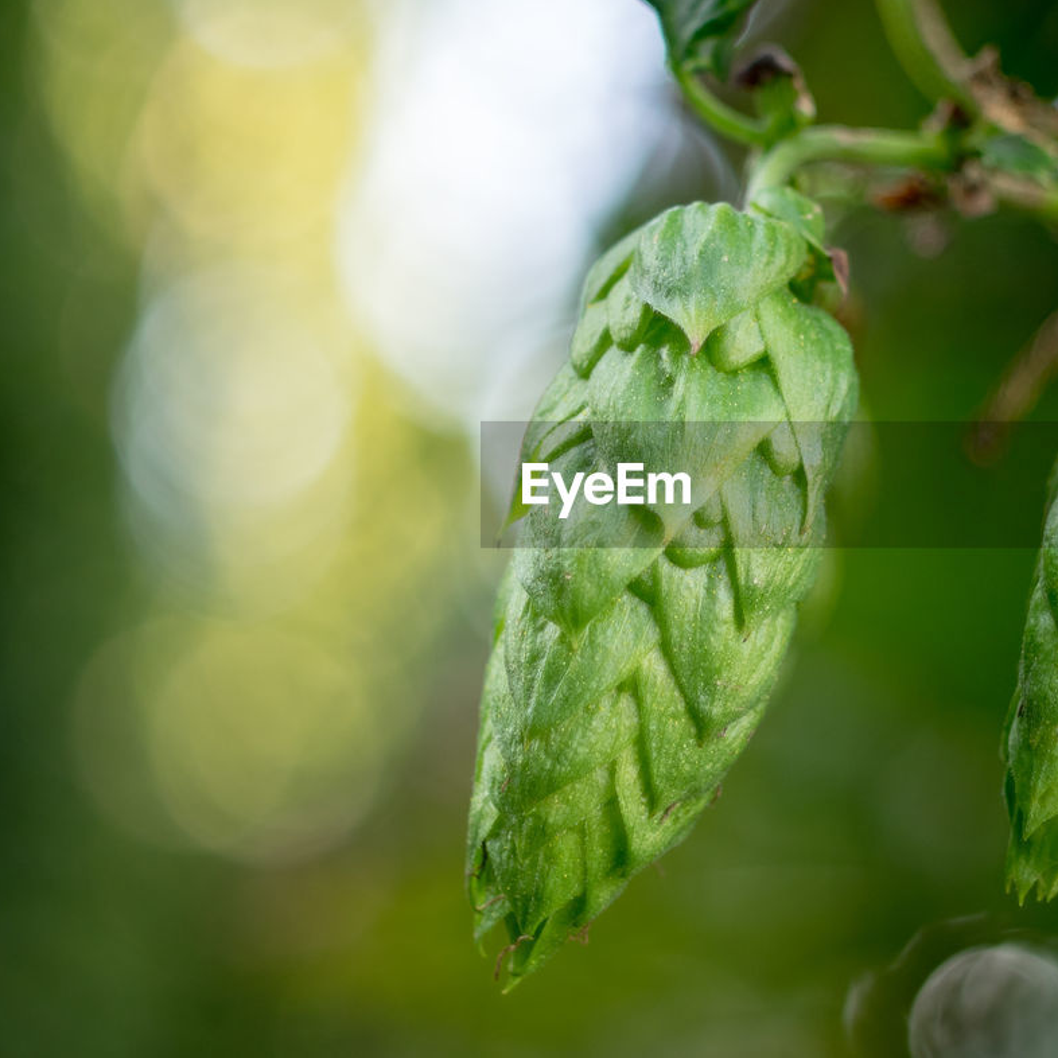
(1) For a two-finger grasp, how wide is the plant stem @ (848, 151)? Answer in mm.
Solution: 2 millimetres
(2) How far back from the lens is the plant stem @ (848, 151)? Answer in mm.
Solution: 95 millimetres
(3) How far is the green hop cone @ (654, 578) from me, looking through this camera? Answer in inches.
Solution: 3.0 inches
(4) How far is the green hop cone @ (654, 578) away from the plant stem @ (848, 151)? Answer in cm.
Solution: 3.3 centimetres
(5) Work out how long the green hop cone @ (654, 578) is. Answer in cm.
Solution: 4.0 centimetres
